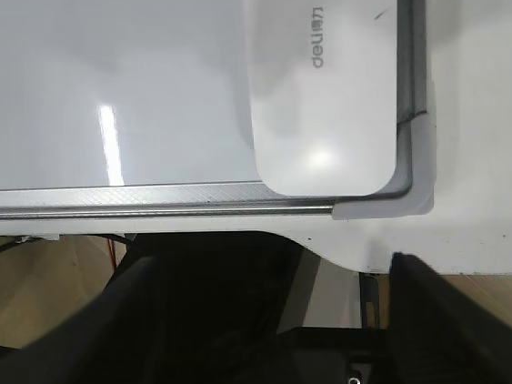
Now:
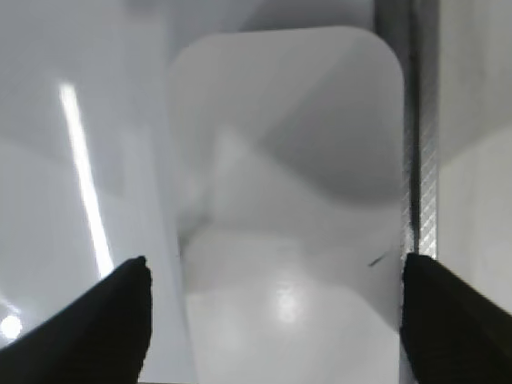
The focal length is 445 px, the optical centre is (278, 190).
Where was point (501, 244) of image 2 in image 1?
[479, 54]
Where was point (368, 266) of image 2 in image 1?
[374, 19]
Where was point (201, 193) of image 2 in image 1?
out of view
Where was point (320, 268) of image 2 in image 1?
[340, 24]
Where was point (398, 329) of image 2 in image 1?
[395, 72]
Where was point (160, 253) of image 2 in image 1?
[220, 71]
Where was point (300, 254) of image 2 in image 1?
[327, 13]
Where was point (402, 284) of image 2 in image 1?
[398, 34]
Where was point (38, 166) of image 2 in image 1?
[134, 6]
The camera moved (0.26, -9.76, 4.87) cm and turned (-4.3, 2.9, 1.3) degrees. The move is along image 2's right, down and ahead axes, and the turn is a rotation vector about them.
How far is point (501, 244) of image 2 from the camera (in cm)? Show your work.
In image 1: (479, 54)
Lens distortion: small
With the camera's turn undone = (479, 54) rotated by (4.3, -2.9, -1.3) degrees = (454, 16)
Disparity in y = 16 − 244 = -228 px
Pixels from centre = 16 − 190 = -174 px
Depth = (focal length × move down − pixels from centre × move ahead) ÷ disparity = (445 × (-9.76) − (-174) × 4.87) ÷ (-228) = (-4343.2 − (-847.38)) ÷ (-228) = -3495.82 ÷ (-228) = 15.3 cm
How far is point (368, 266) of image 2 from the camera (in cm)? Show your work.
In image 1: (374, 19)
Lens distortion: small
With the camera's turn undone = (374, 19) rotated by (4.3, -2.9, -1.3) degrees = (349, -21)
Disparity in y = -21 − 266 = -287 px
Pixels from centre = -21 − 190 = -211 px
Depth = (focal length × move down − pixels from centre × move ahead) ÷ disparity = (445 × (-9.76) − (-211) × 4.87) ÷ (-287) = (-4343.2 − (-1027.57)) ÷ (-287) = -3315.63 ÷ (-287) = 11.6 cm
